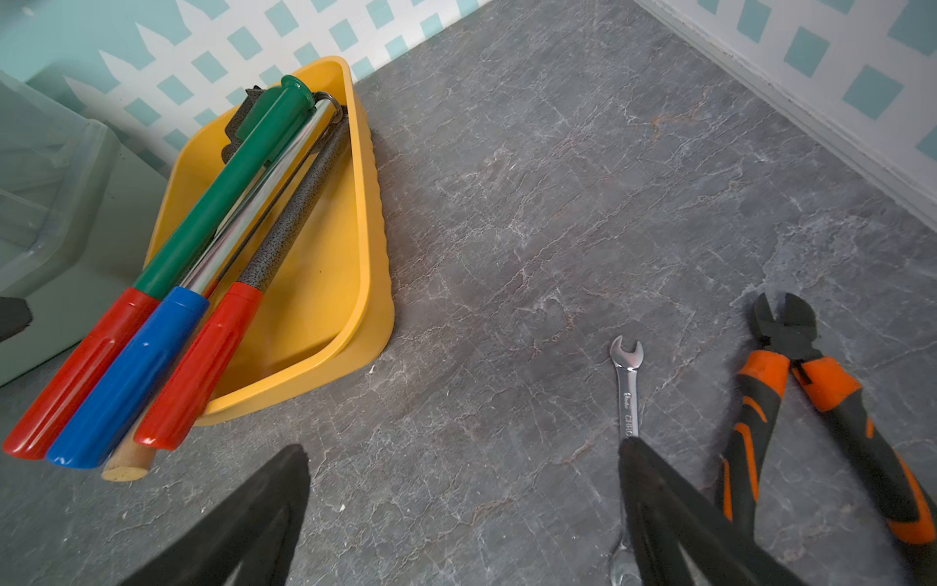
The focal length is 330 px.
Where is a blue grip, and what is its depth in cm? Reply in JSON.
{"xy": [109, 411], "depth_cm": 20.7}
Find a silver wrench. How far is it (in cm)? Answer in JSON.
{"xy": [622, 568], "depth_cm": 18.0}
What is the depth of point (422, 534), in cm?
22.1
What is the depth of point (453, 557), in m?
0.210
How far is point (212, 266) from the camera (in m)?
0.262
